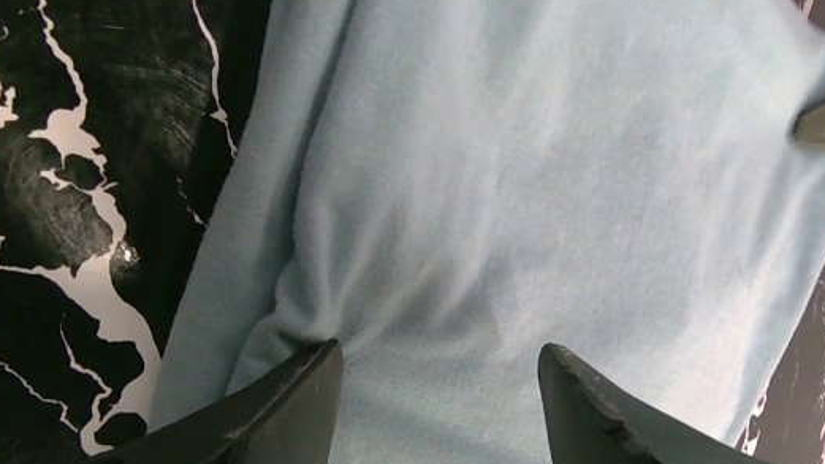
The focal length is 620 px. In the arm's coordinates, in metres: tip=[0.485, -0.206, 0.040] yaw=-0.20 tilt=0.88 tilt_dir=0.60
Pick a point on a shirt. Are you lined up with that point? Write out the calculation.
Shirt: pixel (537, 209)
Spot straight below the gripper: (403, 342)
Offset right in the image ≈ 0.044 m
Offset up in the image ≈ 0.031 m
Image right, in the arm's axes = (cos(yaw), sin(yaw)) = (cos(-0.20), sin(-0.20)) = (0.980, -0.199)
Image up, in the arm's axes = (-sin(yaw), cos(yaw)) = (0.199, 0.980)
Move = offset right · image right + offset up · image up = 0.044 · (0.980, -0.199) + 0.031 · (0.199, 0.980) = (0.049, 0.022) m
Goal = tip + move = (0.485, -0.206) + (0.049, 0.022) = (0.534, -0.184) m
Distance to move = √(0.049² + 0.022²) = 0.054 m
Lined up (within 0.02 m)? 0.054 ≥ 0.02, so no
